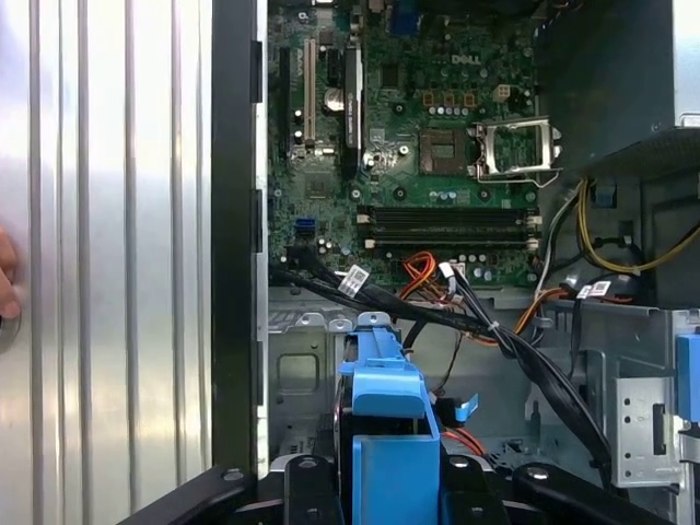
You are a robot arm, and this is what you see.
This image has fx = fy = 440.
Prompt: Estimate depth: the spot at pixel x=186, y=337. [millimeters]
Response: Looks like 384 mm.

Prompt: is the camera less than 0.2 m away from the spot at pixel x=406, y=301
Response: No

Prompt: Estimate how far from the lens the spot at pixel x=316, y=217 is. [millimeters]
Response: Close to 371 mm.

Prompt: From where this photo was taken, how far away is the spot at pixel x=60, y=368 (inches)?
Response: I'd estimate 14.7 in.

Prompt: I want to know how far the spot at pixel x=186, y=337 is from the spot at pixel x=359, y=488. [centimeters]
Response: They're about 31.4 cm apart.

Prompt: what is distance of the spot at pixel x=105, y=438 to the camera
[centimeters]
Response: Roughly 37.6 cm.

